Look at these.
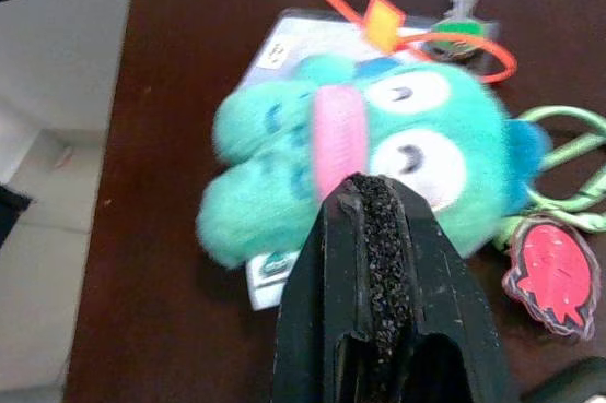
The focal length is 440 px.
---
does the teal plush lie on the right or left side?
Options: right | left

right

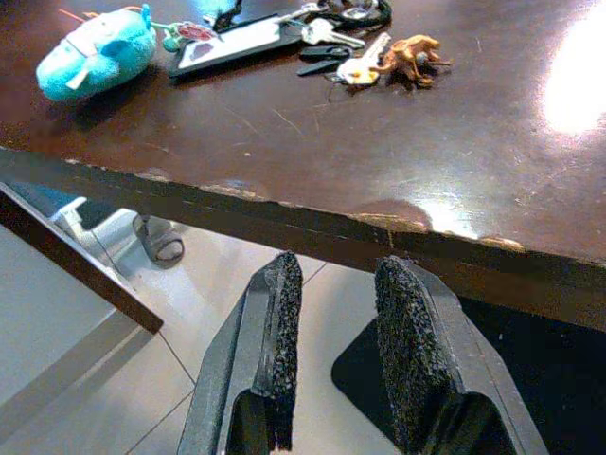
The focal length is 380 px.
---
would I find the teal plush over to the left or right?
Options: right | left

left

